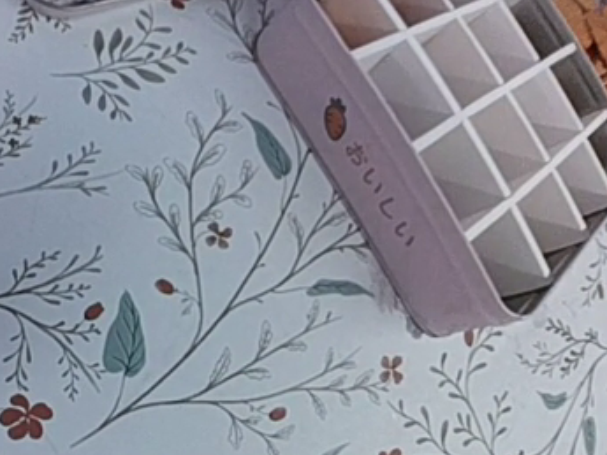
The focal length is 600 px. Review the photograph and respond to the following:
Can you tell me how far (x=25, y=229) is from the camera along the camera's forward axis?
8.47 inches

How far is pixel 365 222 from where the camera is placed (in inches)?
11.11

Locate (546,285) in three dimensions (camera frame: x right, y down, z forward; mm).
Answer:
(117, 27, 272)

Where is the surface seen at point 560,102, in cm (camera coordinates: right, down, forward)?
(14.8, -7.1, 31.9)

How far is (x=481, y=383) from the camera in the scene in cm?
30.1

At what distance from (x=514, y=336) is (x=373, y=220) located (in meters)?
0.117

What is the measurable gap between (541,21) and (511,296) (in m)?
0.180

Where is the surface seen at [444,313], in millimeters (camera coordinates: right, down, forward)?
(65, 39, 268)

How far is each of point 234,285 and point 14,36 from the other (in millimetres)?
147

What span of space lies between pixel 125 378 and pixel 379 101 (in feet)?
0.490

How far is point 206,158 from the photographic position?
26.1cm

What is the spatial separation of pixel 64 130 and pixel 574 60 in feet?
0.976

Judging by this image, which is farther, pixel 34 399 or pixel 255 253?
pixel 255 253

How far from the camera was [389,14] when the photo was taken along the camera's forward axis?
263mm

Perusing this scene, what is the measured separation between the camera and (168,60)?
0.265 m

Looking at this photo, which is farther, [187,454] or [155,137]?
[155,137]

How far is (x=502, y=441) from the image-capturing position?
0.299 meters

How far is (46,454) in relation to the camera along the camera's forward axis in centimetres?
19.7

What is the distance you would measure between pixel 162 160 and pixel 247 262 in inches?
2.24

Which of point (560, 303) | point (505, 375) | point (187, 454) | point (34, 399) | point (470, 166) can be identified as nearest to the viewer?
point (34, 399)

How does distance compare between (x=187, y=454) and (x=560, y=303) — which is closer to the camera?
(x=187, y=454)

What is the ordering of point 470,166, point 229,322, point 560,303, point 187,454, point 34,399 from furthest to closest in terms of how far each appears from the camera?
point 560,303 > point 470,166 > point 229,322 > point 187,454 > point 34,399

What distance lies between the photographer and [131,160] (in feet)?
0.799
